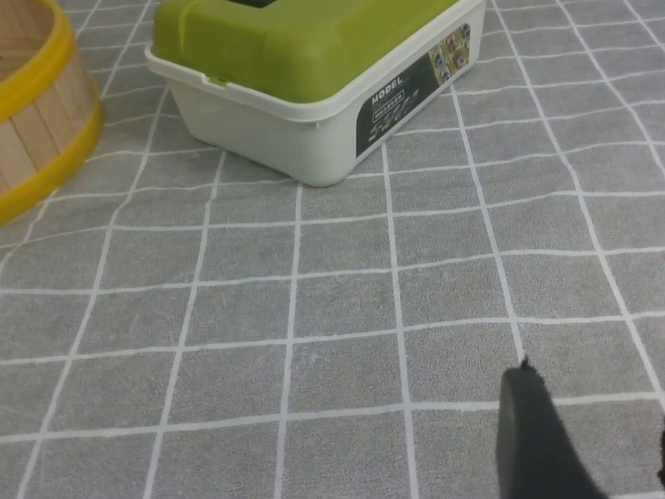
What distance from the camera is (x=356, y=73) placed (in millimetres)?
331

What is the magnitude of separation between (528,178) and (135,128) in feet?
0.860

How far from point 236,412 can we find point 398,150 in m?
0.196

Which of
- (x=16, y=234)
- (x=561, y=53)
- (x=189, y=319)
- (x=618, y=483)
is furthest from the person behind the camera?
(x=561, y=53)

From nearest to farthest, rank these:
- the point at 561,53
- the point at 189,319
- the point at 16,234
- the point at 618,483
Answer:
the point at 618,483
the point at 189,319
the point at 16,234
the point at 561,53

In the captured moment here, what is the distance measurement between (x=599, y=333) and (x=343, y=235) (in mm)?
131

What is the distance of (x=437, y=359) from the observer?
26.6 centimetres

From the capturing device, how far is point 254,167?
1.291 feet

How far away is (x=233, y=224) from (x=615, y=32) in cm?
32.6

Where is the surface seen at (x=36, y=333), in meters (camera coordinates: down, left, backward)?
(0.039, 0.139, -0.306)

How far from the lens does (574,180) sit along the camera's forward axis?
34.7 cm

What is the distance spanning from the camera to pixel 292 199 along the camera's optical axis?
1.188 feet

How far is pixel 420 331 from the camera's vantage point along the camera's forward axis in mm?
278

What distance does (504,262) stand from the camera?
1.001 feet

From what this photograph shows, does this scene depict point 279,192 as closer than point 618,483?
No

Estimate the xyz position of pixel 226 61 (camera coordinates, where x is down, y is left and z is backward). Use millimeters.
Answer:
(-97, 55, -336)

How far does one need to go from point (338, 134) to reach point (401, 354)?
0.422ft

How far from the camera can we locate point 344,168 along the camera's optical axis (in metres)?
0.363

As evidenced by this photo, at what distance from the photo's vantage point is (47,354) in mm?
295

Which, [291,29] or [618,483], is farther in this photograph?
[291,29]

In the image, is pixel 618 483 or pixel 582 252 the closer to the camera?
pixel 618 483

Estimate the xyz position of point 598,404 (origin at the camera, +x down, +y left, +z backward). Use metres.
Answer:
(0.058, -0.100, -0.242)

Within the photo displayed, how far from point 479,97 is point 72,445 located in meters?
0.318
